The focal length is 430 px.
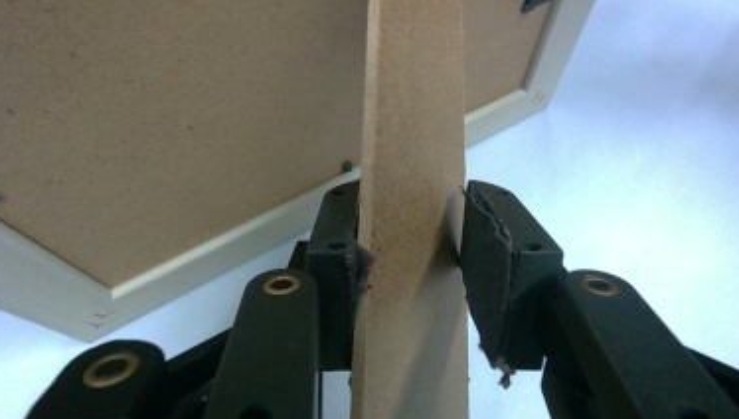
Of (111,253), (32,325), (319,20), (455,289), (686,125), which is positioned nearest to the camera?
(455,289)

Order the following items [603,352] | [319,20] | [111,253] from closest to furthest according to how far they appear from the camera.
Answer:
[603,352]
[319,20]
[111,253]

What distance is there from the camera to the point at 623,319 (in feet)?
0.196

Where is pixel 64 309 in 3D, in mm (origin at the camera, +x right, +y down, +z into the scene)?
(-113, 37, 159)

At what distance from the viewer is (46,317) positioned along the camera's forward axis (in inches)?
6.17

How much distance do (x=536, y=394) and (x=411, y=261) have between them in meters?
0.123

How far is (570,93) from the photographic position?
242mm

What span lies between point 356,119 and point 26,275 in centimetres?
12.5

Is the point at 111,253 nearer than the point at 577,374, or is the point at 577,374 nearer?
the point at 577,374

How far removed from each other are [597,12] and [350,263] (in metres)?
0.287

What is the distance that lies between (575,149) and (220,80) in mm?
182

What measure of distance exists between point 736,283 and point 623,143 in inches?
3.27

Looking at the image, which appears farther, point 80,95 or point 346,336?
point 80,95

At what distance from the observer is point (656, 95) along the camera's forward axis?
0.791ft

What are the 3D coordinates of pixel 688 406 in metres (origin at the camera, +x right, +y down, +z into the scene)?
(0.035, 0.022, 0.047)

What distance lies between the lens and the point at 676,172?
0.217 m

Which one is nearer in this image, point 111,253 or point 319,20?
point 319,20

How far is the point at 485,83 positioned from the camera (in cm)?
20.5

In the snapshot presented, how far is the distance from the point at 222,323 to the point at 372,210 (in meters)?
0.136

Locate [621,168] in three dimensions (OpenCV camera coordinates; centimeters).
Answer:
(13.0, -2.1, 21.9)

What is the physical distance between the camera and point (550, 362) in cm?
7.3

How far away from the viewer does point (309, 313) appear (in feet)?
0.207

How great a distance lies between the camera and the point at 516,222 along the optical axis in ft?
0.265
